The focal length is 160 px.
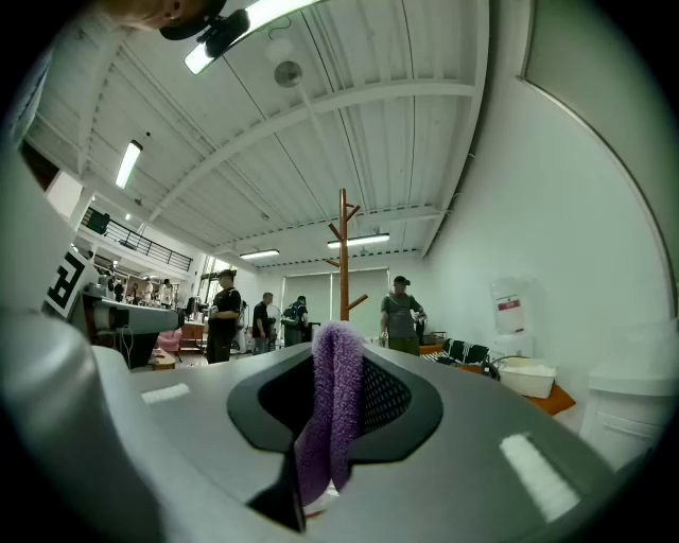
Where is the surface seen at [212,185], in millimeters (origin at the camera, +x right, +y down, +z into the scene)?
(-1958, -1234, 1907)

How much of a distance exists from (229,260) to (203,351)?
8.237ft

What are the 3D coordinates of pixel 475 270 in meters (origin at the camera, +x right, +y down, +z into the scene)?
(1.781, 0.070, 1.752)

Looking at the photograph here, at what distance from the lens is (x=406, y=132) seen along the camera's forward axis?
1.35 meters

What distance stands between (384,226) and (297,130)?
230.9 centimetres

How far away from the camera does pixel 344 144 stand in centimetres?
154.7

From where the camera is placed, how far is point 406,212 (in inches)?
99.59

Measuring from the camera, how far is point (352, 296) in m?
4.47

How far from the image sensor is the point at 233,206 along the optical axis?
241.3 cm

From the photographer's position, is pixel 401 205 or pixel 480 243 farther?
pixel 401 205

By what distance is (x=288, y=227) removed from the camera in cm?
312.6

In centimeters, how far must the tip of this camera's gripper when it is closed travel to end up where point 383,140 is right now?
205.2

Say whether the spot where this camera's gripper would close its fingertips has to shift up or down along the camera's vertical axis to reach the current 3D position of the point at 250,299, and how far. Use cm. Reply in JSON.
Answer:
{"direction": "down", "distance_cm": 107.8}

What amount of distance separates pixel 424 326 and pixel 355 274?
232.1cm

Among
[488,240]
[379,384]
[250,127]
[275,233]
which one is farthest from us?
[275,233]

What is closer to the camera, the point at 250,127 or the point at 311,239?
the point at 250,127

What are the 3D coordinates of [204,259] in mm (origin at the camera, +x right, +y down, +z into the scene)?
(-4747, -223, 4576)

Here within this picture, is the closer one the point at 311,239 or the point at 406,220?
the point at 406,220

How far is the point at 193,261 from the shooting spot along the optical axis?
166.13 inches

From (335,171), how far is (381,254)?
298.4 centimetres

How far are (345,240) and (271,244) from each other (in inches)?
142.84

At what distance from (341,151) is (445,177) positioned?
1484mm

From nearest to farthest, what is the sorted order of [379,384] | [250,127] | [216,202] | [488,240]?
[379,384], [250,127], [488,240], [216,202]

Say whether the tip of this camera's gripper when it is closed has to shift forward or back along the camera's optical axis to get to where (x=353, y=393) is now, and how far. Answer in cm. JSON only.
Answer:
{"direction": "back", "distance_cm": 3.7}

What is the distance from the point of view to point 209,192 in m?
2.03

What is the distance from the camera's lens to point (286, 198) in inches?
92.80

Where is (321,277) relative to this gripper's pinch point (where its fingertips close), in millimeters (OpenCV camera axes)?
(-572, 301, 4747)
